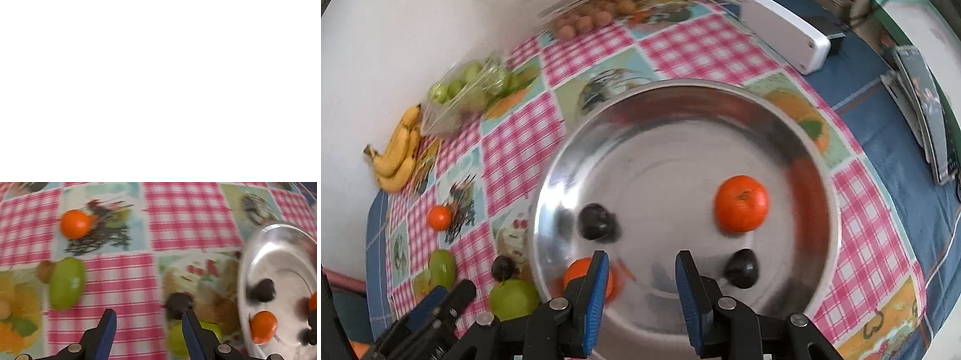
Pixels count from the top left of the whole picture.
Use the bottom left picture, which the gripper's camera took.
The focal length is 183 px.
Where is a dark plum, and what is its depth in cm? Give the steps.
Location: (178, 303)
Edge pixels: (164, 306), (194, 305)
Apparent size = sqrt((194 - 164)**2 + (306 - 305)**2) = 30 px
Actual size ~ 2.9 cm
Depth = focal length * actual size / apparent size = 183 * 2.9 / 30 = 17.7 cm
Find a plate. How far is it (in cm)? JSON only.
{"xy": [257, 246], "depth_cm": 19.6}
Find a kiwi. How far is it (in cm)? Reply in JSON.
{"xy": [45, 270], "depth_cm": 17.0}
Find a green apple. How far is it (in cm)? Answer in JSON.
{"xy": [175, 341], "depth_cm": 14.7}
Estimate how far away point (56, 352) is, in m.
0.16
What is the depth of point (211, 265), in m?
0.20
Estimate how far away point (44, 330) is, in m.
0.17
